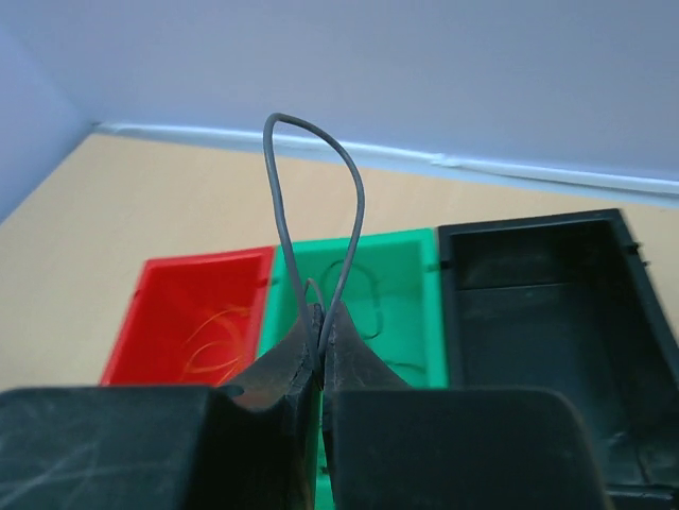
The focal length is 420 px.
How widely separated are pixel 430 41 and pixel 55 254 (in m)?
0.50

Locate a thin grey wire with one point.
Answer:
(313, 203)

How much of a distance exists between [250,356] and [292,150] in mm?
314

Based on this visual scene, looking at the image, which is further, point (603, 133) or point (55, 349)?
point (55, 349)

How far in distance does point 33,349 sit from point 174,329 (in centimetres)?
19.5

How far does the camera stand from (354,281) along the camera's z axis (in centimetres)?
33.9

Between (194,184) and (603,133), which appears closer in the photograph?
(603,133)

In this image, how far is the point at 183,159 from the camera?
566mm

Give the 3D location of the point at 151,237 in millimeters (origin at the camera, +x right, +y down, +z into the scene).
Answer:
(-224, -24, 491)

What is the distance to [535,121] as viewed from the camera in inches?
14.70

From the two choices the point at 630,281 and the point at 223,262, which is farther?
the point at 223,262

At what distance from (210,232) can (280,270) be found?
0.634ft

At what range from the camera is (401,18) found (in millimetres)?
347

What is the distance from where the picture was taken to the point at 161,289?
358 millimetres

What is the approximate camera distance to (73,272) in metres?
0.49

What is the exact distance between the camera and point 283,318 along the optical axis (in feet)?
0.96

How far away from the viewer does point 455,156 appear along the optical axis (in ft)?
1.46

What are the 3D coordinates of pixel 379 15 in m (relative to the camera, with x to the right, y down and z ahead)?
(0.032, -0.205, 0.352)
